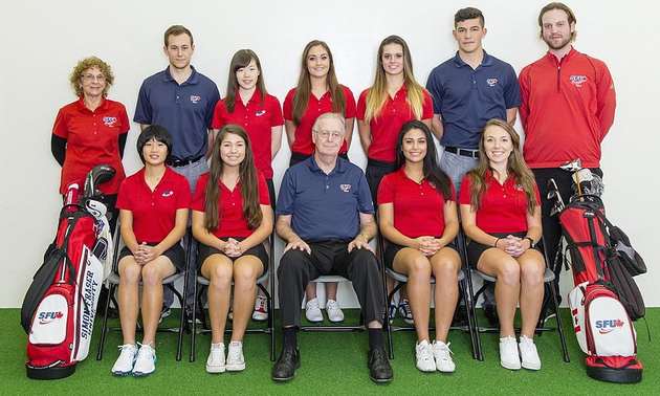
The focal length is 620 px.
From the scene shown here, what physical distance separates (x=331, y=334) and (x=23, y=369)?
166cm

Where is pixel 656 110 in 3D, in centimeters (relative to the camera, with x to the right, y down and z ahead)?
(227, -61, 431)

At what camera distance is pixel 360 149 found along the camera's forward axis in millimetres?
4293

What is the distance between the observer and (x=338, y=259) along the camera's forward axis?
3334 mm

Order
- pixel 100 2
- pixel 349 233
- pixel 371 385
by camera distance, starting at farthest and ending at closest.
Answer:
pixel 100 2, pixel 349 233, pixel 371 385

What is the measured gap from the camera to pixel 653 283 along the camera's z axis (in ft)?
14.5

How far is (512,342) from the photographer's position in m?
3.21

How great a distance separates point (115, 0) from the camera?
4.16m

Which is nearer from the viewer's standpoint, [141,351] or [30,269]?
[141,351]

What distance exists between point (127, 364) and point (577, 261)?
236 cm

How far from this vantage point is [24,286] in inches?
172

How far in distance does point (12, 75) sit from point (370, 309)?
116 inches

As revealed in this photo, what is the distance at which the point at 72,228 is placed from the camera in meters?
3.20

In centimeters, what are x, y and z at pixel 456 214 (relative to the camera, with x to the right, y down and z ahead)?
(72, 9, 351)

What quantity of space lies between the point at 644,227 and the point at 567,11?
170cm

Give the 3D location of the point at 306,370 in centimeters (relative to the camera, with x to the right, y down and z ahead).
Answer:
(-12, 88, 314)

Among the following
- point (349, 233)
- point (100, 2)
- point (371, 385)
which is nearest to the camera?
point (371, 385)

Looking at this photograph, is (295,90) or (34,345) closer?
(34,345)

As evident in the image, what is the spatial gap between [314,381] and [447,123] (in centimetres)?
183

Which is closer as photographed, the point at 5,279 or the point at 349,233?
the point at 349,233

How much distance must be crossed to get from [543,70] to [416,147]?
1049 mm

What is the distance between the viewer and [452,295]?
3223mm

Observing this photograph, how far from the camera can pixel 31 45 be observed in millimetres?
4184
